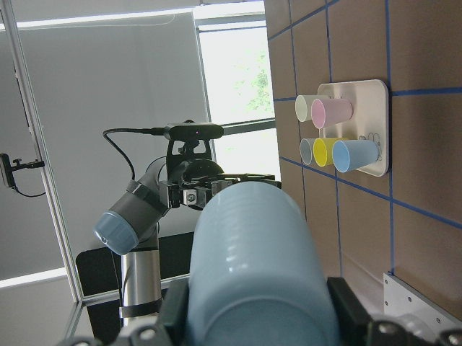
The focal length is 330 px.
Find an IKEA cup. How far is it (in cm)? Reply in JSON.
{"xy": [323, 145], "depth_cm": 86.7}
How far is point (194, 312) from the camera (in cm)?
11.7
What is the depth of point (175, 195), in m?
0.385
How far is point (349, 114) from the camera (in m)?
0.846
